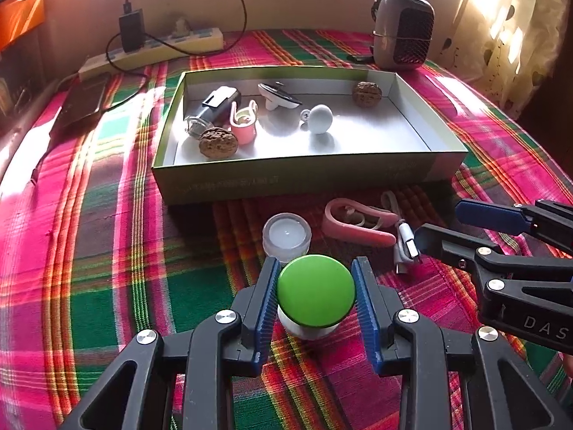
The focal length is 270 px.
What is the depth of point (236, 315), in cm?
7.7
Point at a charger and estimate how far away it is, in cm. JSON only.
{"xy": [132, 31], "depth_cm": 29.6}
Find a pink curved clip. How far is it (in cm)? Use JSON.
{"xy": [357, 223], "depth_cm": 17.1}
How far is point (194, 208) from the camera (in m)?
0.171
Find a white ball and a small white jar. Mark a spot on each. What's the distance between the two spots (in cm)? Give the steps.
White ball: pixel (321, 119), depth ≈ 22.8 cm
Small white jar: pixel (287, 234), depth ≈ 14.8 cm
Difference in the image plane ≈ 9.0 cm
Depth difference = 22.8 - 14.8 = 8.0 cm
Total distance = √(difference in the image plane² + depth difference²) = √(9.0² + 8.0²) = 12.0 cm
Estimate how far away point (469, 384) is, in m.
0.056
